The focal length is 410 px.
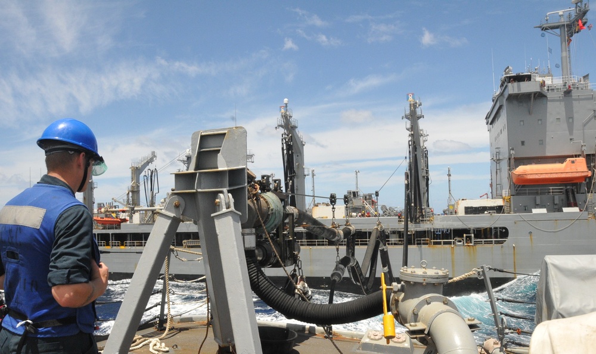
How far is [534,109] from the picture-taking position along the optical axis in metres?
23.2

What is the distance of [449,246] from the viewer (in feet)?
65.3

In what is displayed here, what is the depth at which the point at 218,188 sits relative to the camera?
2803mm

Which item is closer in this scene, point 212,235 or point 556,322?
point 556,322

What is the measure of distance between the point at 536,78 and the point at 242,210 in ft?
87.1

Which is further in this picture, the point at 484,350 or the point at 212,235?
the point at 484,350

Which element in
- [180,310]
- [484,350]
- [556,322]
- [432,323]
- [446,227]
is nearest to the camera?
[556,322]

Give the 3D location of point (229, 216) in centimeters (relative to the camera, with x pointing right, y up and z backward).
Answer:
(-43, -25, -257)

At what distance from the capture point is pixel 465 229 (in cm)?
2111

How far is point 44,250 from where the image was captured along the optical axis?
5.75 feet

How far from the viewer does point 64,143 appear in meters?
1.98

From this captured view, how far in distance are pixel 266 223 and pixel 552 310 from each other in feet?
8.85

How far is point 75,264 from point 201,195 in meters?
1.20

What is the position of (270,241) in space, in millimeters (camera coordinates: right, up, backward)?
(-256, -599, -3805)

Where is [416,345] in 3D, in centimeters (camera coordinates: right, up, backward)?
(131, -187, -455)

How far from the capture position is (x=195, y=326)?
18.5 ft

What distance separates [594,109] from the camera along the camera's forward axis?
886 inches

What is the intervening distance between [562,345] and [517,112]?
24.5 metres

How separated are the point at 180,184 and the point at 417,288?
186 centimetres

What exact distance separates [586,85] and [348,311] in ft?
84.8

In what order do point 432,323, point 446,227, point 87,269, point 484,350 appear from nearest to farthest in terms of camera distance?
point 87,269 → point 432,323 → point 484,350 → point 446,227

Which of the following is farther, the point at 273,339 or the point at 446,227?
the point at 446,227

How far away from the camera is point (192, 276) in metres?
24.5
